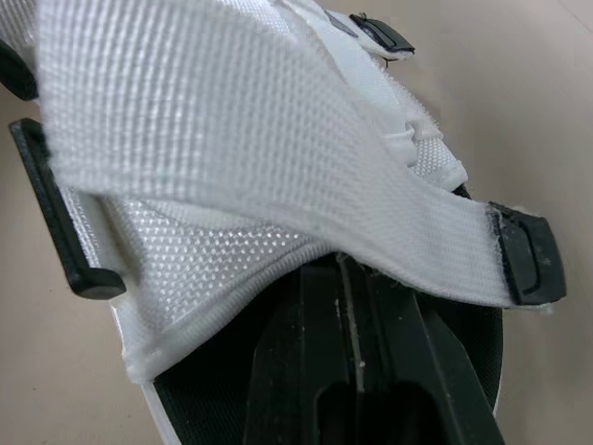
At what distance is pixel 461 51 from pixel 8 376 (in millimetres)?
201

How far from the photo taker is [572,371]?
0.11 metres

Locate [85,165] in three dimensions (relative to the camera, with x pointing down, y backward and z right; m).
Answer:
(-0.008, -0.057, -0.029)

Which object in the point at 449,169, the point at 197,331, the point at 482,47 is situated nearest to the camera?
the point at 197,331

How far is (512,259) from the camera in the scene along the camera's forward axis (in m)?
0.08

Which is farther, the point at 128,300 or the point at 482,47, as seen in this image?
the point at 482,47

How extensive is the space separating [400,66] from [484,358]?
0.414 feet

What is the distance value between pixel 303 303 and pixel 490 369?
0.193 feet

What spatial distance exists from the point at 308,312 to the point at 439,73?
0.15 metres

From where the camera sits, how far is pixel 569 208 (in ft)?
0.44

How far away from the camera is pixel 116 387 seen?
0.312 ft

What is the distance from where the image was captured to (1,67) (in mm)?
76

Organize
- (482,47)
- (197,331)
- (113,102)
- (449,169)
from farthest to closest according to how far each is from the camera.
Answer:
(482,47)
(449,169)
(197,331)
(113,102)

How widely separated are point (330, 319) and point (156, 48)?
4.5 cm

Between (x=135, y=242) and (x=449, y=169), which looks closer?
(x=135, y=242)

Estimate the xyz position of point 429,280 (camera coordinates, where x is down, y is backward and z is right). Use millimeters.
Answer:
(10, -73, 24)

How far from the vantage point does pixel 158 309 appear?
7.8cm

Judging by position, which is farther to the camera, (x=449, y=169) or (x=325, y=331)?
(x=449, y=169)

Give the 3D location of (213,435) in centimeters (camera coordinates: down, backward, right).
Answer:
(4.0, -7.7, -1.6)

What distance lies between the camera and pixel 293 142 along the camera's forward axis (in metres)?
0.06

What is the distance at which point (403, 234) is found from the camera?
7.1 centimetres

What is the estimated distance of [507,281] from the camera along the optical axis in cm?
8.4
